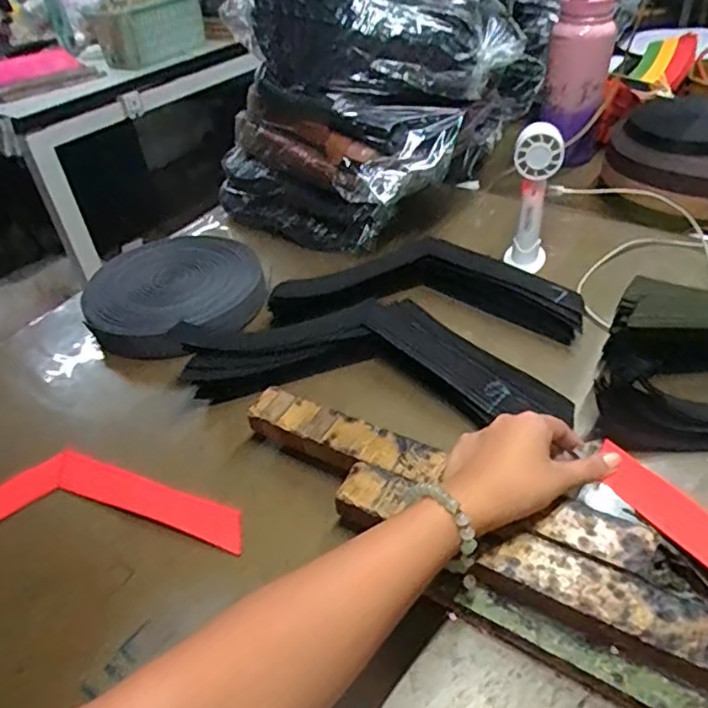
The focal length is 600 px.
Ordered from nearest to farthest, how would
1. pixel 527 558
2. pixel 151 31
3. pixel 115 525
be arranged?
pixel 527 558, pixel 115 525, pixel 151 31

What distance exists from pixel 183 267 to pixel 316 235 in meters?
0.175

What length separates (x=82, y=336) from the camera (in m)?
0.690

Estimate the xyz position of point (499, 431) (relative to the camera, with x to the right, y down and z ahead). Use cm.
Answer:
(10.3, 5.5, 42.3)

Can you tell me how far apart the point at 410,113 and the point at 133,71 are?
43.18 inches

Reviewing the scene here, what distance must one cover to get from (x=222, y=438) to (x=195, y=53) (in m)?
1.367

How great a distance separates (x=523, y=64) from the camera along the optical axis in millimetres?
1059

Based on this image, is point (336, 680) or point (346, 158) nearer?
point (336, 680)

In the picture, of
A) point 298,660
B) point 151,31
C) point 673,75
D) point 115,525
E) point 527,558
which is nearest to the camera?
point 298,660

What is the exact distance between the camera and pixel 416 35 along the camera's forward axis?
2.132ft

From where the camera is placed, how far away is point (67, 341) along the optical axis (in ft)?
2.276

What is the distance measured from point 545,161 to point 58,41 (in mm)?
1621

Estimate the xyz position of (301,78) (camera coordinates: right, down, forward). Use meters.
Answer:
(-0.063, -0.328, 0.711)

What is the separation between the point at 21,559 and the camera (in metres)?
0.470

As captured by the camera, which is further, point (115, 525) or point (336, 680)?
point (115, 525)

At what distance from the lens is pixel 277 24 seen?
690 millimetres

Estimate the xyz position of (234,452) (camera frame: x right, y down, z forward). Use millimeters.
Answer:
(-107, 88, 537)

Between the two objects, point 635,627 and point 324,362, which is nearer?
point 635,627

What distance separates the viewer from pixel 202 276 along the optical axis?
69.5 cm

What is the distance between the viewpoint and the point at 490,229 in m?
1.024

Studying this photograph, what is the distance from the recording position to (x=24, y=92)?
1.494 meters

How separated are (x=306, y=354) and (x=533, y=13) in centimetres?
79.2

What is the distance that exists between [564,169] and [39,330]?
0.827 metres
